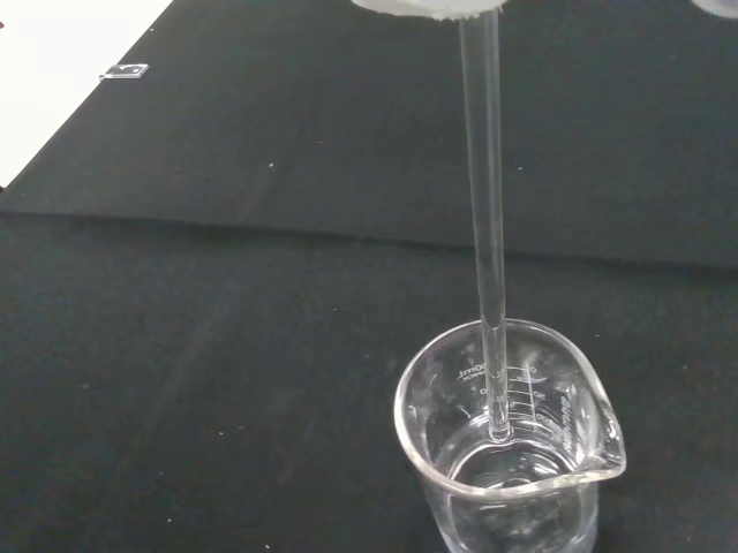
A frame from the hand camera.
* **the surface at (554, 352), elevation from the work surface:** 3.6 inches
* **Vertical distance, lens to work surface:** 11.8 inches
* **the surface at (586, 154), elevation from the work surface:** 0.0 inches
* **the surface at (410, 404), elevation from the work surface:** 3.6 inches
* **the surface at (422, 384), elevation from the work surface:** 3.5 inches
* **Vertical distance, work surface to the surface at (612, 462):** 3.7 inches
